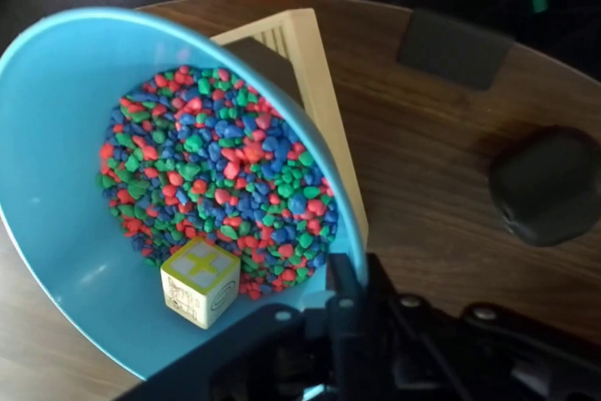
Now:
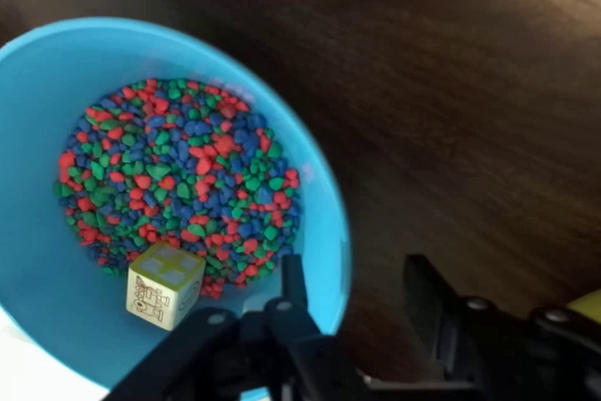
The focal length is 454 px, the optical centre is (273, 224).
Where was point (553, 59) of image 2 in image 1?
[449, 257]
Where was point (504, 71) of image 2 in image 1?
[422, 267]
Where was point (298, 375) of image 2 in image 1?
on the gripper
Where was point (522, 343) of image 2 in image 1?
on the gripper
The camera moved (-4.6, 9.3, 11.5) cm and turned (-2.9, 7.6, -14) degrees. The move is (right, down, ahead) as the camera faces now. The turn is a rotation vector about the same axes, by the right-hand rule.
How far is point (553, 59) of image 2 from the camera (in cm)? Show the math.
Match in image 1: (449, 257)
Lens distortion: small
Without the rotation = (449, 257) rotated by (2.9, -7.6, 14) degrees = (373, 266)
Parallax in y = 266 - 59 = 207 px
Pixels from centre = 266 - 224 = 42 px
Depth = (focal length * move down - pixels from centre * move ahead) / parallax = (454 * 9.3 - 42 * 11.5) / 207 = (4222.2 - 483) / 207 = 3739.2 / 207 = 18.1 cm
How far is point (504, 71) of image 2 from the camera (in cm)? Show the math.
Match in image 1: (422, 267)
Lens distortion: small
Without the rotation = (422, 267) rotated by (2.9, -7.6, 14) degrees = (346, 269)
Parallax in y = 269 - 71 = 198 px
Pixels from centre = 269 - 224 = 45 px
Depth = (focal length * move down - pixels from centre * move ahead) / parallax = (454 * 9.3 - 45 * 11.5) / 198 = (4222.2 - 517.5) / 198 = 3704.7 / 198 = 18.7 cm
